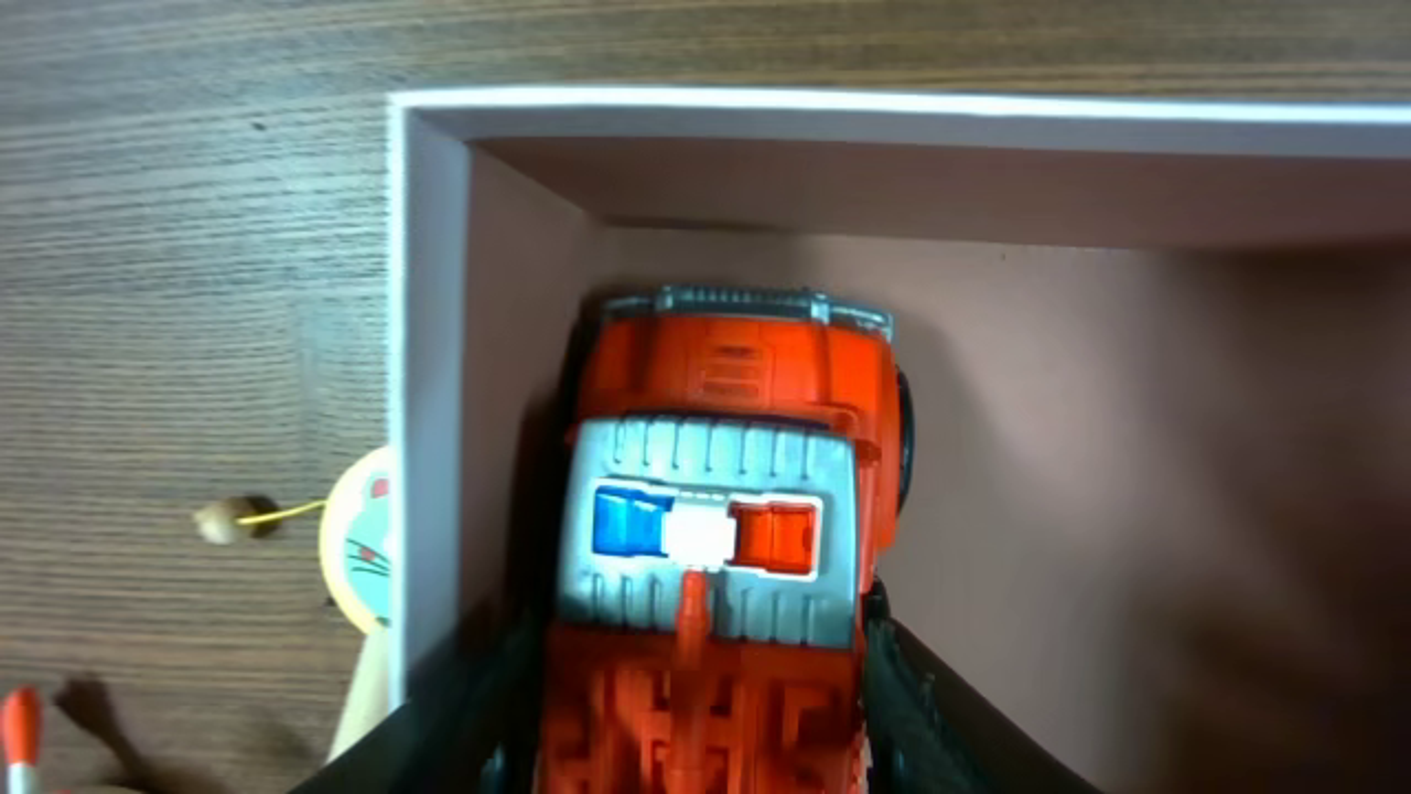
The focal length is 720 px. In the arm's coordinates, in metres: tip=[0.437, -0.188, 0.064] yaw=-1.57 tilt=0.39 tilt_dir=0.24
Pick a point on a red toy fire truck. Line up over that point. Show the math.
Red toy fire truck: at (717, 530)
Going straight down, the gripper lands at: (700, 652)
Offset right in the image ≈ 0.003 m
Offset up in the image ≈ 0.018 m
Image right, in the arm's axes = (cos(yaw), sin(yaw)) = (cos(-1.57), sin(-1.57)) = (0.001, -1.000)
Image up, in the arm's axes = (-sin(yaw), cos(yaw)) = (1.000, 0.001)
Move = offset right · image right + offset up · image up = 0.003 · (0.001, -1.000) + 0.018 · (1.000, 0.001) = (0.018, -0.003) m
New position = tip + move = (0.437, -0.188) + (0.018, -0.003) = (0.455, -0.191) m
Length of the move = √(0.018² + (-0.003)²) = 0.018 m
Lined up already (within 0.02 m)? 0.018 < 0.02, so yes
